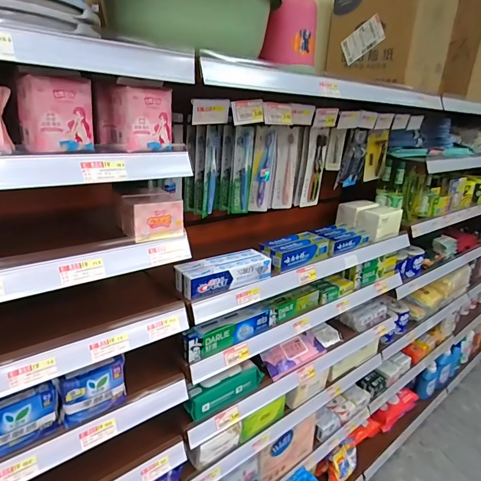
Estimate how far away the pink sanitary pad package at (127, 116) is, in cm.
62.2
